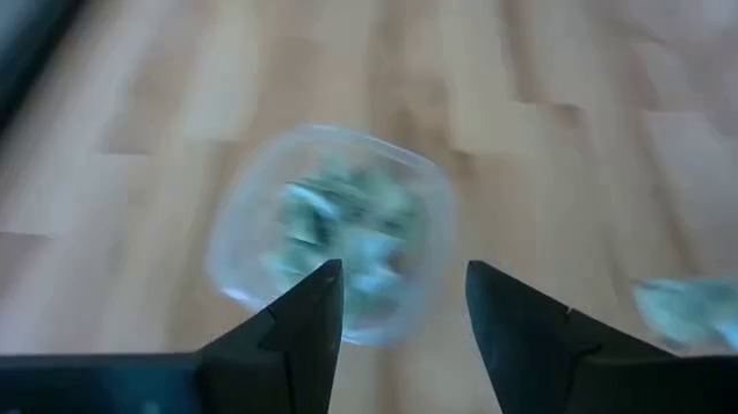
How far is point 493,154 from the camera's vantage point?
0.232 m

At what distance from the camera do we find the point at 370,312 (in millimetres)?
180

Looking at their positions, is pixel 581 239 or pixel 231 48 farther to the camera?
pixel 231 48

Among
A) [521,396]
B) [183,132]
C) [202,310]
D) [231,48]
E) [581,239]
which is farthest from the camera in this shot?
[231,48]

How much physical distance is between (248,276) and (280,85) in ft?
0.437

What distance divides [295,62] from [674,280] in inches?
10.49

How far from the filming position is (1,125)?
0.225 m

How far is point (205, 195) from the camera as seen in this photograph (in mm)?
214

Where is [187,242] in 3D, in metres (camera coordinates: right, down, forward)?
(-0.097, 0.019, 0.200)

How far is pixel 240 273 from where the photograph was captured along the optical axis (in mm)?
193

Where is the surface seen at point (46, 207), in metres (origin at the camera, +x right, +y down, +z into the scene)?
(-0.179, 0.000, 0.208)

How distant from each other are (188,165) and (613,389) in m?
0.228

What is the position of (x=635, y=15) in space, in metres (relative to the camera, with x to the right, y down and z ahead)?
(0.215, -0.154, 0.299)

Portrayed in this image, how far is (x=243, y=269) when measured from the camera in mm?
194

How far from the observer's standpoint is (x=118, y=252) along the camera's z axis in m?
0.197

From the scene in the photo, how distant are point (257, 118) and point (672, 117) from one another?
0.910 ft

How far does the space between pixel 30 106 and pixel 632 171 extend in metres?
0.383

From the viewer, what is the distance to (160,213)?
0.682ft

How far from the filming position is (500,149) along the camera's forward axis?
0.769 feet

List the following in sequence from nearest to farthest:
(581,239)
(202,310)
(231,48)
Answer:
(202,310), (581,239), (231,48)

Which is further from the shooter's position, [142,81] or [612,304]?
[142,81]

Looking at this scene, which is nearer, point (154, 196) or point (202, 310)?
point (202, 310)

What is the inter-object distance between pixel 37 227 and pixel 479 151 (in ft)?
0.831
